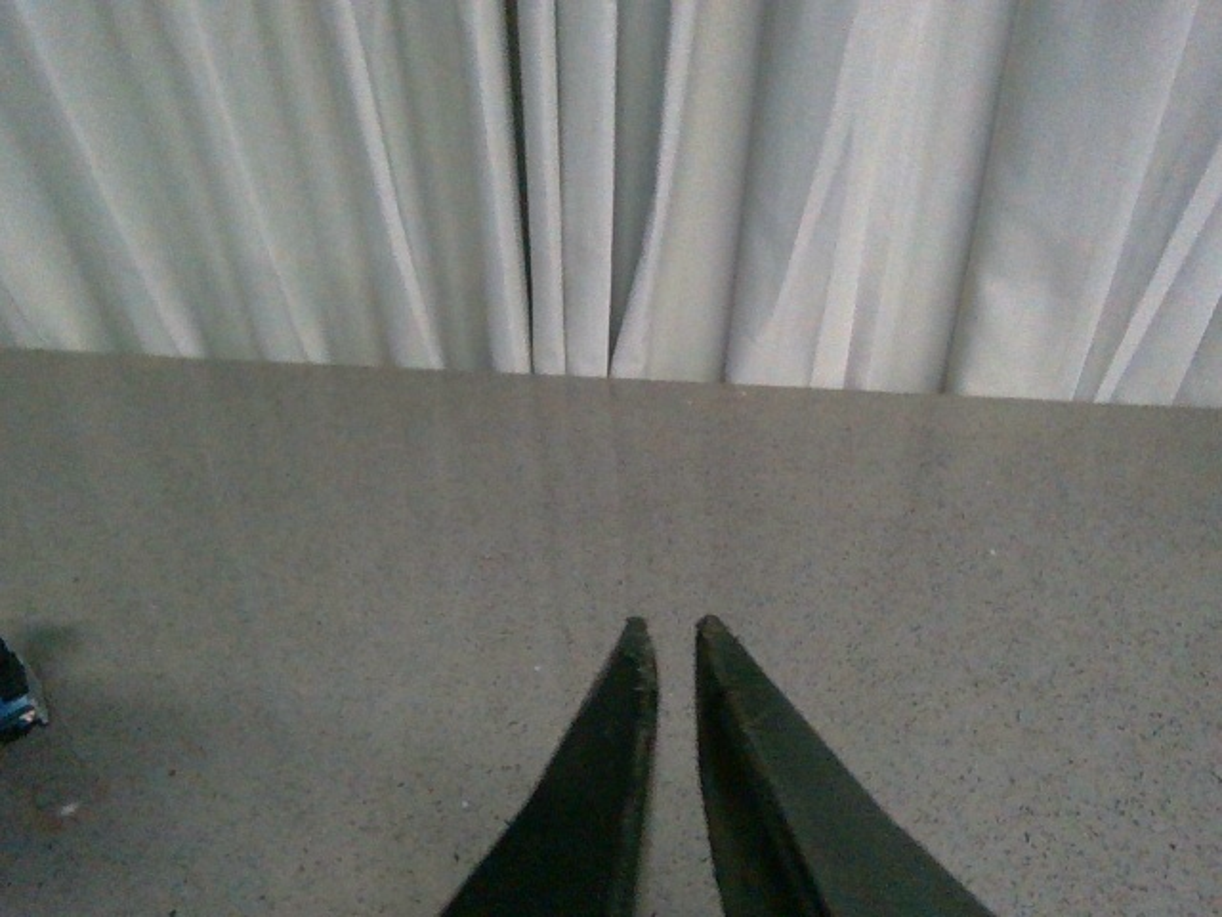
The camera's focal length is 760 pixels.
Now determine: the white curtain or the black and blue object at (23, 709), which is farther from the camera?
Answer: the white curtain
